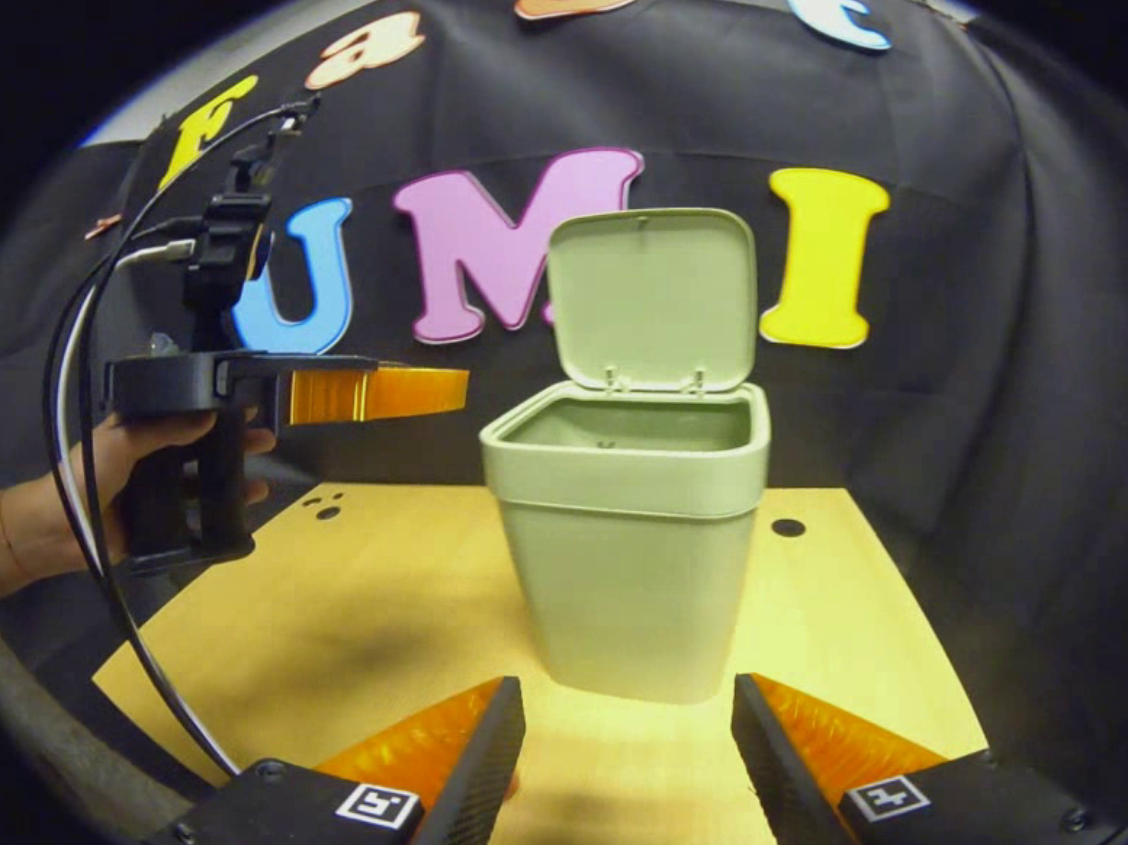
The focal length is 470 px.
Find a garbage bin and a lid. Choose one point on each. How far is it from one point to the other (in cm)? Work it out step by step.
Garbage bin: pixel (629, 535), depth ≈ 29.4 cm
Lid: pixel (649, 266), depth ≈ 37.6 cm
Offset in the image plane ≈ 26.1 cm
Depth offset = 37.6 - 29.4 = 8.2 cm
Straight-line distance = √(offset in the image plane² + depth offset²) = √(26.1² + 8.2²) = 27.4 cm
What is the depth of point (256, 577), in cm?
59.4
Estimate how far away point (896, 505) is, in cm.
72.4
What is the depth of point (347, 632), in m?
0.491
